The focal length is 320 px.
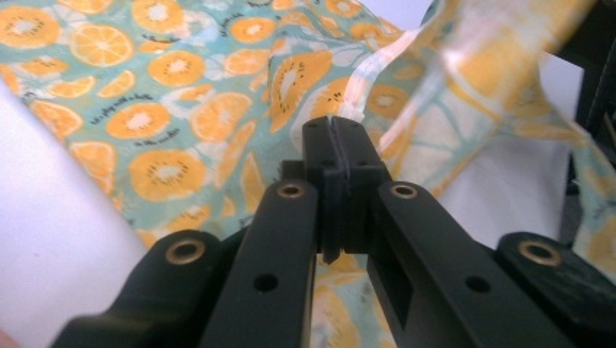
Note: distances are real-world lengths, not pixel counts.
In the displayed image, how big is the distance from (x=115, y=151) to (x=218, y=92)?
0.099 metres

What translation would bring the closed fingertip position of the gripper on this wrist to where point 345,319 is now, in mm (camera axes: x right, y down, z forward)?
(13, 89, 84)

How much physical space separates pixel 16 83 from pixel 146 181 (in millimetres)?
144

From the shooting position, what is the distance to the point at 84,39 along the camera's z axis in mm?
283

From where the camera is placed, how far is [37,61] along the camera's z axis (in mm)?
262

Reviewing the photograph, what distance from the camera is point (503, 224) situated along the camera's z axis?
26.8 cm

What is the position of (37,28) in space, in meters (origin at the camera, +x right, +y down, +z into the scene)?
(-0.237, -0.128, 0.274)

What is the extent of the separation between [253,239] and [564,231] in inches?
12.76

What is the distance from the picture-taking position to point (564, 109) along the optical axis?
38.0 centimetres

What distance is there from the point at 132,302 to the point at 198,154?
20.3cm

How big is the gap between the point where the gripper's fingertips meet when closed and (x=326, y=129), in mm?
19

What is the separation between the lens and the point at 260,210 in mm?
75

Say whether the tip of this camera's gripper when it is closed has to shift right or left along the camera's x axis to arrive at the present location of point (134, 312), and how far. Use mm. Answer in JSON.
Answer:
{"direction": "left", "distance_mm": 37}

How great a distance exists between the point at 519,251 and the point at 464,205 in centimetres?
22.8

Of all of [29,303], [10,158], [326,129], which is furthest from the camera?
[10,158]

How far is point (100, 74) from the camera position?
0.271m

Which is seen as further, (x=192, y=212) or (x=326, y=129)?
(x=192, y=212)

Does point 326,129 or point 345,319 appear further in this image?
point 345,319

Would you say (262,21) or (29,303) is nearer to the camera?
(29,303)

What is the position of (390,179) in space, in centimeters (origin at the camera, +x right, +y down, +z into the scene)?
(2.4, 0.1, 9.3)

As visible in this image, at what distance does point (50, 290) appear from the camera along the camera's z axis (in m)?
0.185

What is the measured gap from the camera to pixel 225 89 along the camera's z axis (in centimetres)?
29.0

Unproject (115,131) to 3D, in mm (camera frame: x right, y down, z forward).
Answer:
(-150, -34, 244)

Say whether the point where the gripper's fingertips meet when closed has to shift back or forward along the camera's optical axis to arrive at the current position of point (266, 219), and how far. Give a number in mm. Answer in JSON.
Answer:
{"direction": "back", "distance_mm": 40}

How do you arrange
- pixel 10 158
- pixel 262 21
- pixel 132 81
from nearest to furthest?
pixel 10 158, pixel 132 81, pixel 262 21

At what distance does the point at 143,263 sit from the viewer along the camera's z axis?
2.37 inches

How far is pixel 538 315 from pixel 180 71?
1.019 feet
